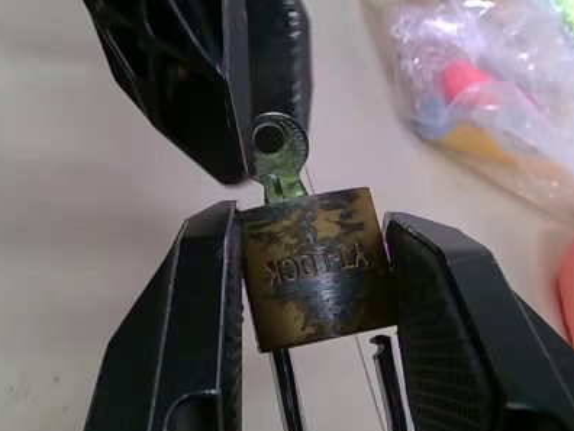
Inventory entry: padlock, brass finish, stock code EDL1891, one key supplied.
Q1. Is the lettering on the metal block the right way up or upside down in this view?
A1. Upside down

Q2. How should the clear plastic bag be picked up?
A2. Gently, without tearing the thin plastic

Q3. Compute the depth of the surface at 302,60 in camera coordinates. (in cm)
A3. 11.0 cm

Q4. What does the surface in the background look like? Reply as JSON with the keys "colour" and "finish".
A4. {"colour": "off-white", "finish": "plain"}

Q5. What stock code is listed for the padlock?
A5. EDL1891

